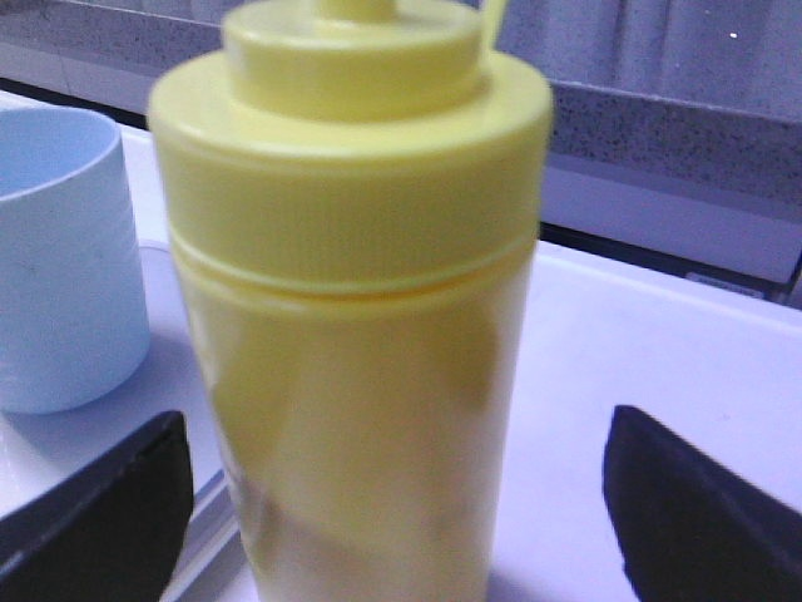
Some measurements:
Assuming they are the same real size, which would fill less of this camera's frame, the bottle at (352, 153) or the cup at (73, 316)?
the cup
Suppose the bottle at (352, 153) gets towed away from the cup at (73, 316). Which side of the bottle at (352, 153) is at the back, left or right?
left
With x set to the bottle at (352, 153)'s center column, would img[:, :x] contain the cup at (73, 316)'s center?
yes
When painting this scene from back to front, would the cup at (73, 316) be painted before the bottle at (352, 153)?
yes
